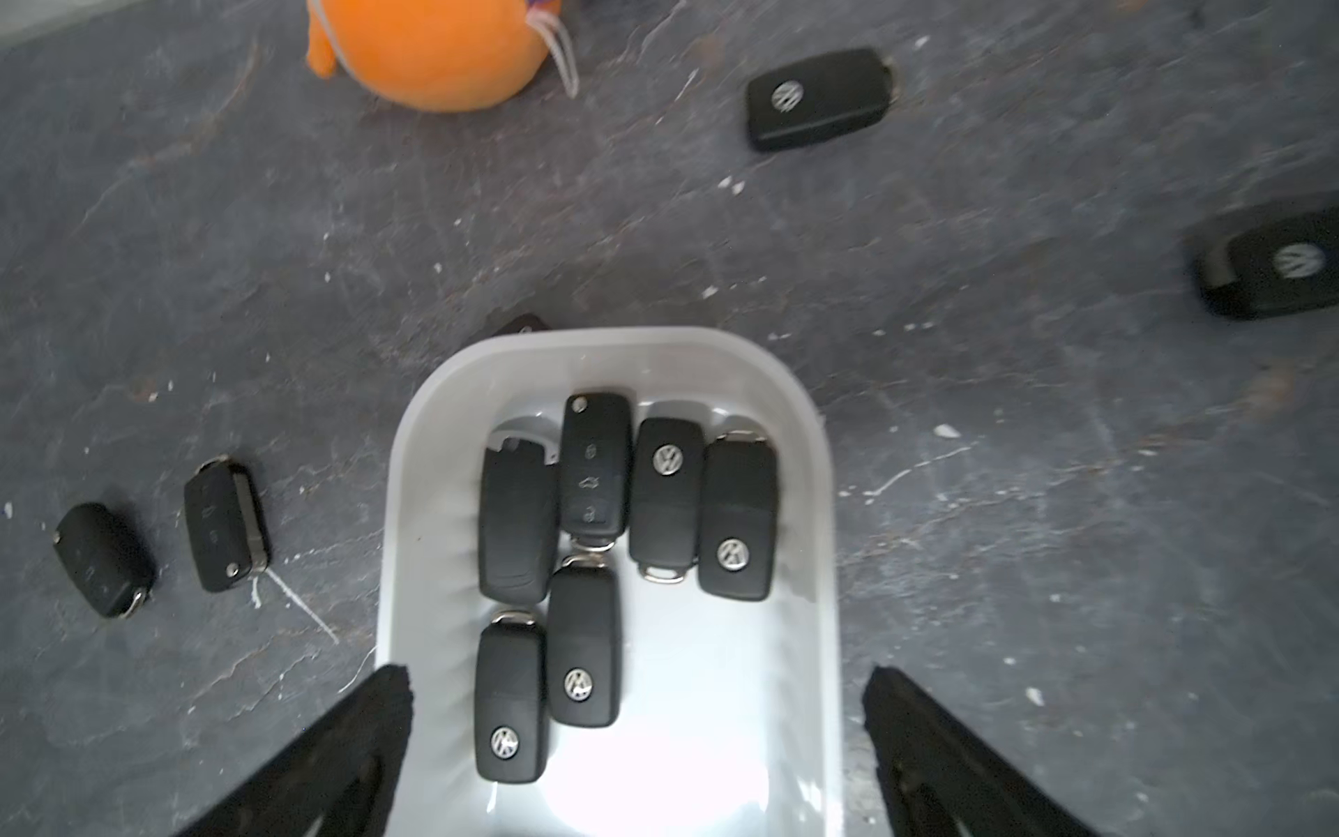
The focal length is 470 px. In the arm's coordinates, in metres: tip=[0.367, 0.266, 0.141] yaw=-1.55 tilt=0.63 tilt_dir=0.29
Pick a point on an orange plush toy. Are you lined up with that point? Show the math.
Orange plush toy: at (434, 50)
Going straight down, the gripper lands at: (696, 582)
Error right in the image ≈ -0.105 m
Error up in the image ≈ 0.210 m
Image right, in the arm's axes = (cos(yaw), sin(yaw)) = (cos(-1.55), sin(-1.55)) = (0.021, -1.000)
Image up, in the arm's axes = (-sin(yaw), cos(yaw)) = (1.000, 0.021)
Move = error right · image right + error up · image up = -0.105 · (0.021, -1.000) + 0.210 · (1.000, 0.021) = (0.208, 0.109) m
New position = tip + move = (0.367, 0.266) + (0.208, 0.109) = (0.575, 0.375) m
Length of the move = √(0.208² + 0.109²) = 0.235 m
Lined up (within 0.02 m)? 0.235 ≥ 0.02, so no
